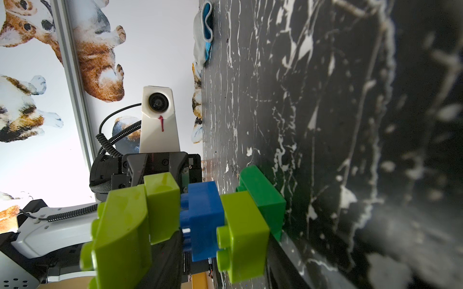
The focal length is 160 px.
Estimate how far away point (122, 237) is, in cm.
6.3
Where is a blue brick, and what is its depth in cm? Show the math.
Location: (205, 213)
Edge pixels: (189, 223), (223, 215)
Size in pixels = sqrt((223 - 189)**2 + (223 - 215)**2) = 35 px
Actual size ~ 1.8 cm
Depth = focal length * actual size / size in pixels = 160 * 1.8 / 35 = 8.2 cm
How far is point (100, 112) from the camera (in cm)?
59.6
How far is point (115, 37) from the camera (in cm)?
55.0
